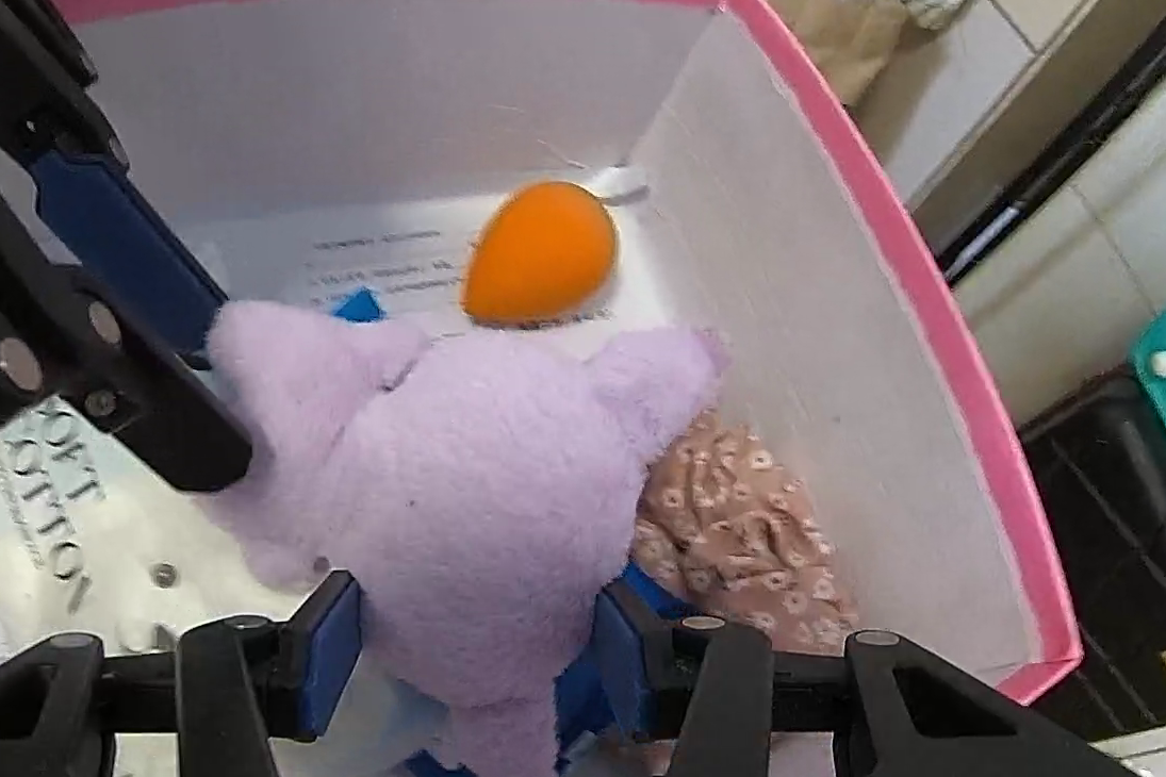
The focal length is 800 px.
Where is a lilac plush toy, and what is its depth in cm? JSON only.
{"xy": [482, 484], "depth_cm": 13.9}
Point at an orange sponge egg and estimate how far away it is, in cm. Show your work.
Position in the image: (541, 249)
Endpoints: (481, 235), (605, 282)
Size in the image = sqrt((605 - 481)^2 + (282 - 235)^2) = 133 px
Actual size ≈ 4.1 cm
Distance = focal length * actual size / size in the image = 800 * 4.1 / 133 = 24.7 cm
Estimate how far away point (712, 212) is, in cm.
23.4
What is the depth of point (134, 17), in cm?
16.0
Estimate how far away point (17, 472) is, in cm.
18.4
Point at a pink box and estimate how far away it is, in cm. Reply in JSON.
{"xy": [937, 317], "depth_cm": 16.2}
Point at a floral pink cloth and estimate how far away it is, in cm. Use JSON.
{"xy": [739, 535], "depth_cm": 20.3}
